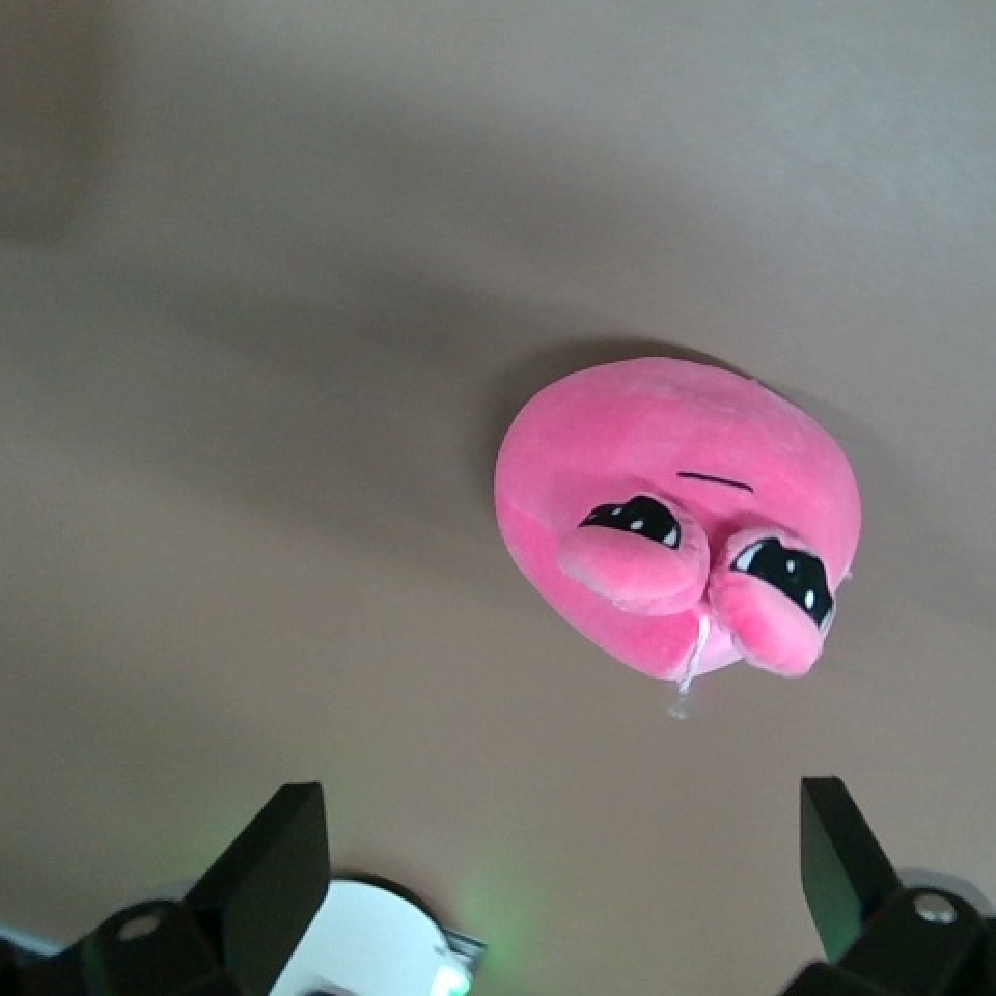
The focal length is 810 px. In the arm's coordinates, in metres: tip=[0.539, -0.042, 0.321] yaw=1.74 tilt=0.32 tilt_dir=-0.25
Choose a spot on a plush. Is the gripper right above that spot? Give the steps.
Plush: pixel (679, 509)
Where the gripper would land: (648, 456)
Offset right in the picture ≈ 0.015 m
Offset up in the picture ≈ -0.014 m
Picture right, in the arm's axes = (cos(yaw), sin(yaw)) = (cos(1.74), sin(1.74)) = (-0.168, 0.986)
Picture up, in the arm's axes = (-sin(yaw), cos(yaw)) = (-0.986, -0.168)
Move = offset right × picture right + offset up × picture up = 0.015 × (-0.168, 0.986) + (-0.014) × (-0.986, -0.168) = (0.011, 0.017) m
Target = tip + move = (0.539, -0.042) + (0.011, 0.017) = (0.550, -0.025) m
Length of the move = √(0.011² + 0.017²) = 0.02025 m
Lined up (within 0.02 m)? 0.02025 ≥ 0.02, so no
